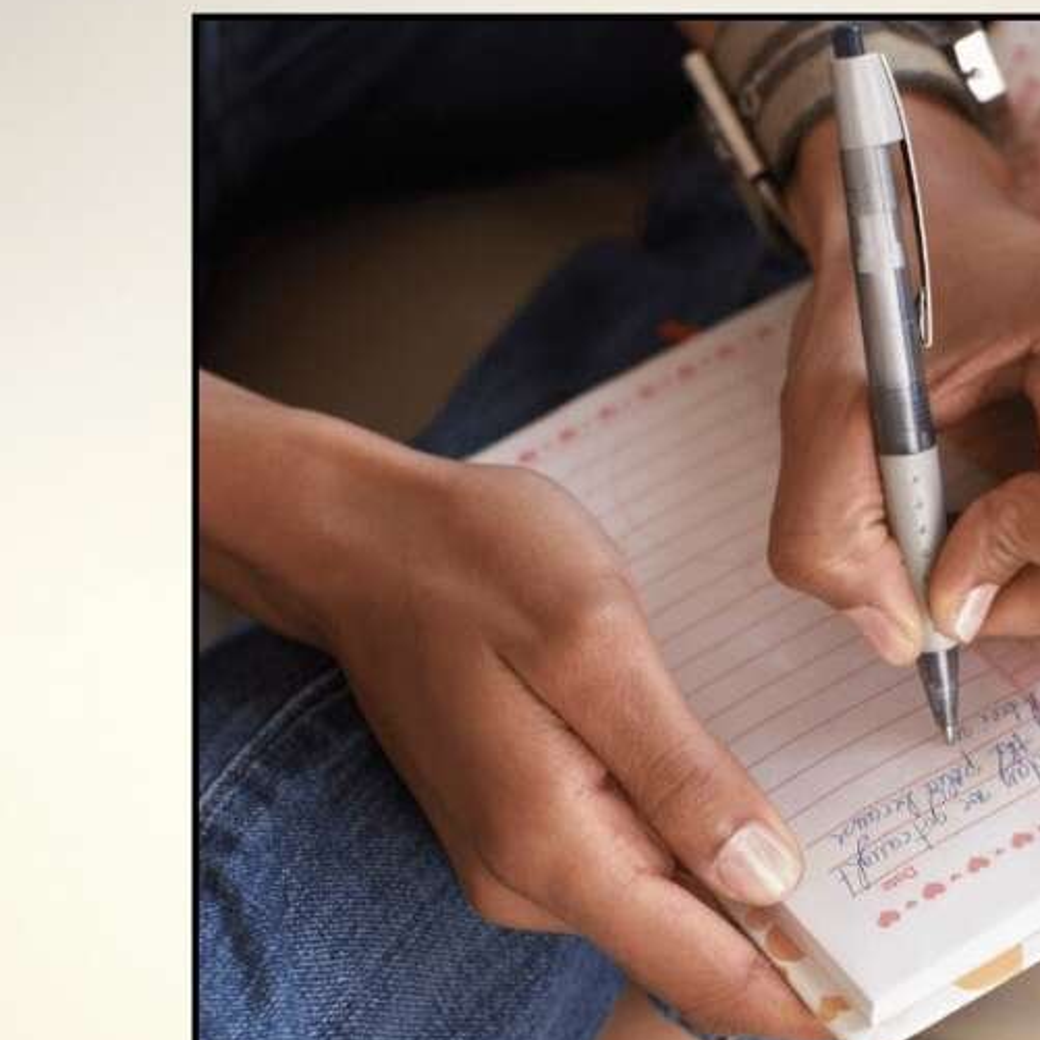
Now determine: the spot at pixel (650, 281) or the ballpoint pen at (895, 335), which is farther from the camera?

spot at pixel (650, 281)

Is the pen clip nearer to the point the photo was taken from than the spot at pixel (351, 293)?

Yes

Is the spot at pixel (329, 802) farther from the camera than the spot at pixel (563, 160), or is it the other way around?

spot at pixel (563, 160)

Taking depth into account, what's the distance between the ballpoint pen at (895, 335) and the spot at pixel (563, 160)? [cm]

23

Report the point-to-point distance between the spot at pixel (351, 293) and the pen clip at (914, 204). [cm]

23

